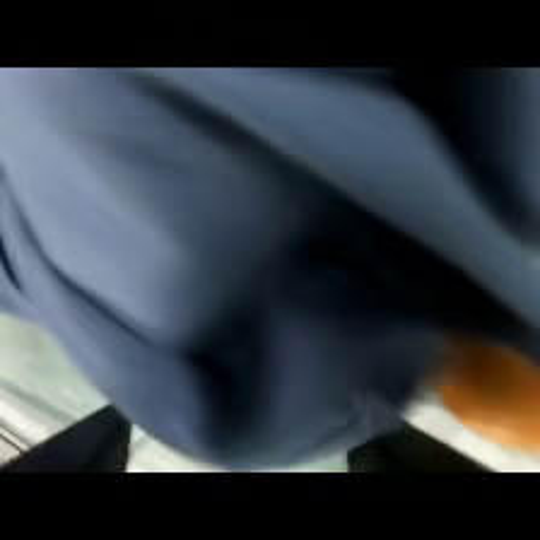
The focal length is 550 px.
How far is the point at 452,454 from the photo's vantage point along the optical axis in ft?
0.464

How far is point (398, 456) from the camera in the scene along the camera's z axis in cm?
14.6

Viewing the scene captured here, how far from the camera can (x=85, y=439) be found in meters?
0.150

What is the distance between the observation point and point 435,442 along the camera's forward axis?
149mm

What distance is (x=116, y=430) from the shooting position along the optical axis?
16.7cm
